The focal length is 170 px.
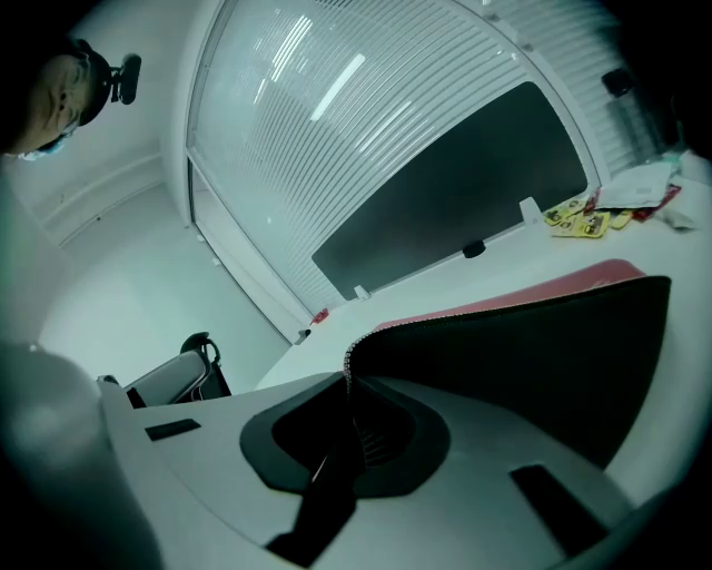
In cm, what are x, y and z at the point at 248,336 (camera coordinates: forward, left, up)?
(146.7, 102.9, -50.8)

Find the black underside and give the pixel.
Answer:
[534, 357]

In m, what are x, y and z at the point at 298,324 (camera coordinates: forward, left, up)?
(1.766, 0.595, -0.430)

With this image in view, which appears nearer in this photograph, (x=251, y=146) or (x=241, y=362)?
(x=251, y=146)

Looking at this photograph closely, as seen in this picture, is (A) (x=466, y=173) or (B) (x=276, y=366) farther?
(B) (x=276, y=366)

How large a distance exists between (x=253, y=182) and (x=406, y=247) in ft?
2.392

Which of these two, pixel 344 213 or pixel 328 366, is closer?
pixel 328 366

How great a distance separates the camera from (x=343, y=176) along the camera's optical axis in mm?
445

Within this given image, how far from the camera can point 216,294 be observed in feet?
4.568

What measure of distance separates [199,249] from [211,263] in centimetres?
21.1

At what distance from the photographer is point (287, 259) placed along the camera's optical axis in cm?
80.2

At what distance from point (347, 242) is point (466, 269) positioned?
0.346 m

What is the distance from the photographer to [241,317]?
148.2 cm

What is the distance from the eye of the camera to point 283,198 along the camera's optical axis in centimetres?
60.3

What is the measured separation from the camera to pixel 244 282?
61.62 inches

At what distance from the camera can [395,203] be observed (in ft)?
1.259

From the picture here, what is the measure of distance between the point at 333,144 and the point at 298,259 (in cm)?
49.9

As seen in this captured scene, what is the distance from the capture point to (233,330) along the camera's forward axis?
1.397m
